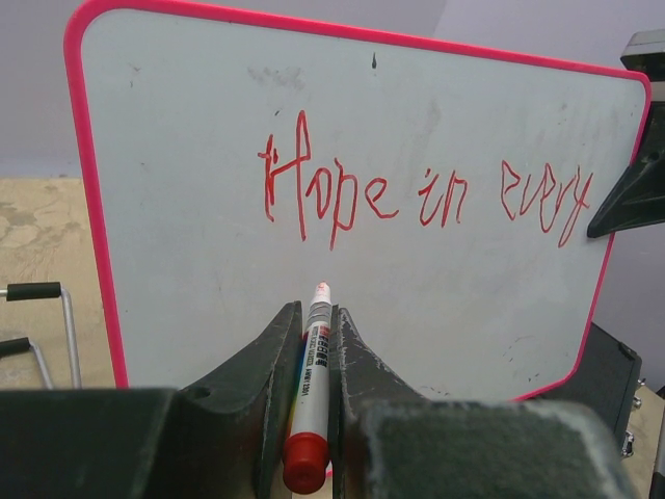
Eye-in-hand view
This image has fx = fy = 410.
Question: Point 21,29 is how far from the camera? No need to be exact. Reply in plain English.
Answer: 43 cm or so.

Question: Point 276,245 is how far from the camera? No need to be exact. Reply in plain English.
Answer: 23 cm or so.

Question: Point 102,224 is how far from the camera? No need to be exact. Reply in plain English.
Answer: 18 cm or so.

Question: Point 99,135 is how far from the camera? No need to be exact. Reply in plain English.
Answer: 17 cm or so.

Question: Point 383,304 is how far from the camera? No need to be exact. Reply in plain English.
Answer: 27 cm or so.

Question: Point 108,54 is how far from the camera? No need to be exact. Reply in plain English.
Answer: 16 cm or so.

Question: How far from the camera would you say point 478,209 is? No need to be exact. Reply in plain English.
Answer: Around 28 cm.

